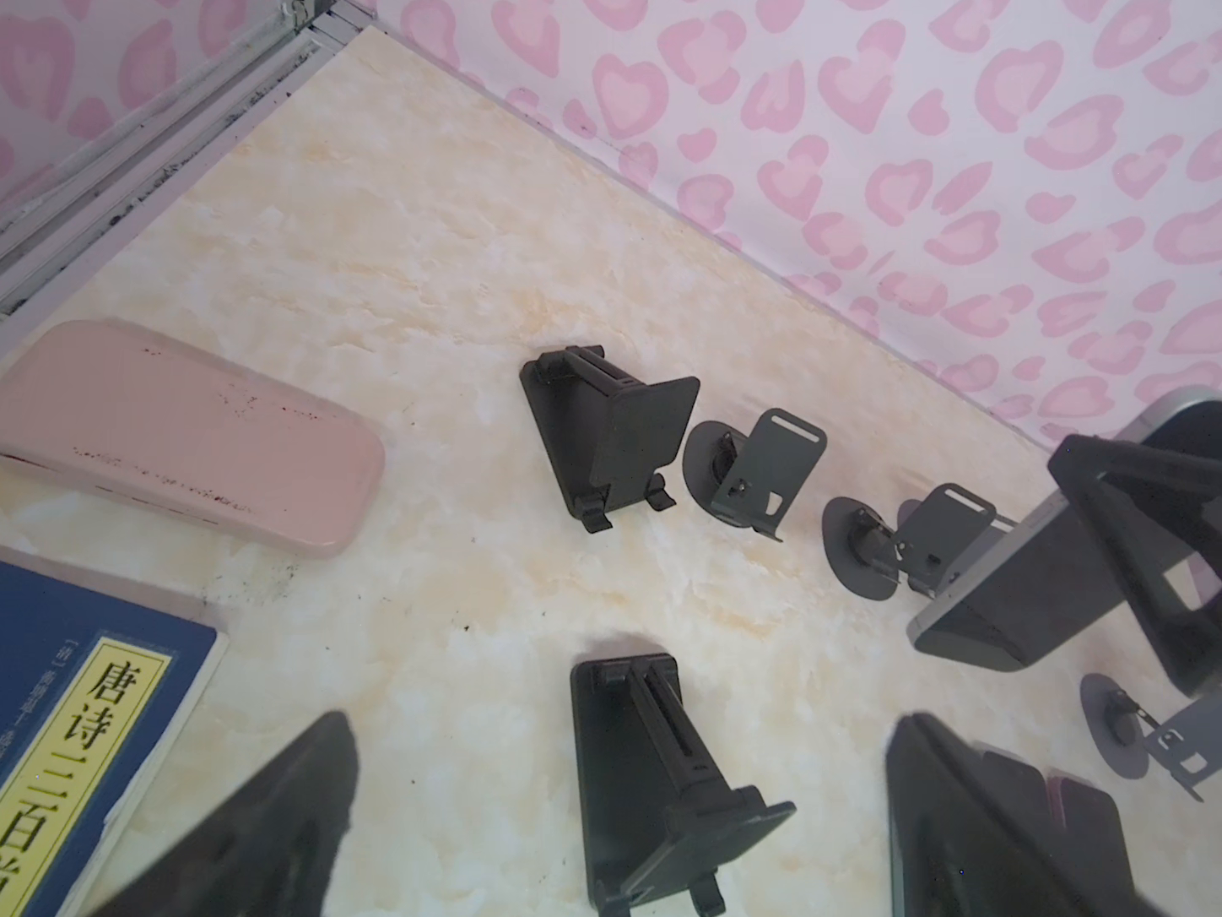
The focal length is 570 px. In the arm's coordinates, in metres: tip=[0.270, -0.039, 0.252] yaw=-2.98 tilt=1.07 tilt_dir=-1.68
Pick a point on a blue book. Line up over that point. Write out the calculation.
Blue book: pixel (9, 722)
Where the gripper would land: (398, 778)
Error right in the image ≈ -0.153 m
Error up in the image ≈ 0.018 m
Image right, in the arm's axes = (cos(yaw), sin(yaw)) = (cos(-2.98), sin(-2.98)) = (-0.987, -0.161)
Image up, in the arm's axes = (-sin(yaw), cos(yaw)) = (0.161, -0.987)
Move = error right × image right + error up × image up = -0.153 × (-0.987, -0.161) + 0.018 × (0.161, -0.987) = (0.154, 0.007) m
New position = tip + move = (0.270, -0.039) + (0.154, 0.007) = (0.424, -0.032) m
Length of the move = √(0.154² + 0.007²) = 0.154 m
Lined up before moving (within 0.02 m)? 0.154 ≥ 0.02, so no
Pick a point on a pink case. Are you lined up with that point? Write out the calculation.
Pink case: pixel (182, 434)
Where the gripper would land: (398, 778)
Error right in the image ≈ -0.131 m
Error up in the image ≈ 0.136 m
Image right, in the arm's axes = (cos(yaw), sin(yaw)) = (cos(-2.98), sin(-2.98)) = (-0.987, -0.161)
Image up, in the arm's axes = (-sin(yaw), cos(yaw)) = (0.161, -0.987)
Move = error right × image right + error up × image up = -0.131 × (-0.987, -0.161) + 0.136 × (0.161, -0.987) = (0.151, -0.113) m
New position = tip + move = (0.270, -0.039) + (0.151, -0.113) = (0.421, -0.152) m
Length of the move = √(0.151² + (-0.113)²) = 0.189 m
Lined up (within 0.02 m)? 0.189 ≥ 0.02, so no
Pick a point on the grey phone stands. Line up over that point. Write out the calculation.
Grey phone stands: pixel (920, 546)
Where the gripper would land: (398, 778)
Error right in the image ≈ 0.340 m
Error up in the image ≈ 0.138 m
Image right, in the arm's axes = (cos(yaw), sin(yaw)) = (cos(-2.98), sin(-2.98)) = (-0.987, -0.161)
Image up, in the arm's axes = (-sin(yaw), cos(yaw)) = (0.161, -0.987)
Move = error right × image right + error up × image up = 0.340 × (-0.987, -0.161) + 0.138 × (0.161, -0.987) = (-0.313, -0.191) m
New position = tip + move = (0.270, -0.039) + (-0.313, -0.191) = (-0.043, -0.230) m
Length of the move = √((-0.313)² + (-0.191)²) = 0.367 m
Lined up before moving (within 0.02 m)? 0.367 ≥ 0.02, so no
